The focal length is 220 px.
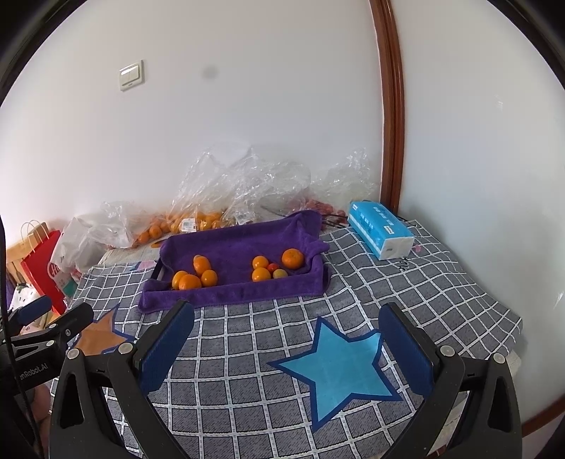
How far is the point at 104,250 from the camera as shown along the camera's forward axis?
1.845ft

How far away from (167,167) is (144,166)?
0.274ft

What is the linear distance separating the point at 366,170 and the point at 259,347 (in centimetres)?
51.6

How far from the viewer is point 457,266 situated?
0.398 metres

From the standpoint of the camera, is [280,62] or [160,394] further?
[280,62]

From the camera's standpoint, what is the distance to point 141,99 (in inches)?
17.14

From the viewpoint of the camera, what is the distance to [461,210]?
40.8 cm

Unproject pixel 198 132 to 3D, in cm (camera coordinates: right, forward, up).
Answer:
(-25.4, 53.3, 30.9)

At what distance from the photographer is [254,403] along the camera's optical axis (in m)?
0.206

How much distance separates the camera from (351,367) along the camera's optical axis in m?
0.239

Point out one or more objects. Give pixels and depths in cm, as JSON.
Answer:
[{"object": "purple towel", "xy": [233, 295], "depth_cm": 34.7}, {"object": "blue tissue pack", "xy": [380, 233], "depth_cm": 40.0}, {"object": "small red fruit", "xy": [272, 267], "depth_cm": 39.5}]

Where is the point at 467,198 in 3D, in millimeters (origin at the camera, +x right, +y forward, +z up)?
(433, 380, 100)

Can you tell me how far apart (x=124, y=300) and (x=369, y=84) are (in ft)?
2.894

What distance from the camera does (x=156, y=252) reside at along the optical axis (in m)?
0.500

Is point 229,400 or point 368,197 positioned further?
point 368,197

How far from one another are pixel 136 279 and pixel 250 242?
0.959 feet

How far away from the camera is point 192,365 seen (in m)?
0.248

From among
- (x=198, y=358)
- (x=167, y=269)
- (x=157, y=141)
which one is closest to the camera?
(x=198, y=358)
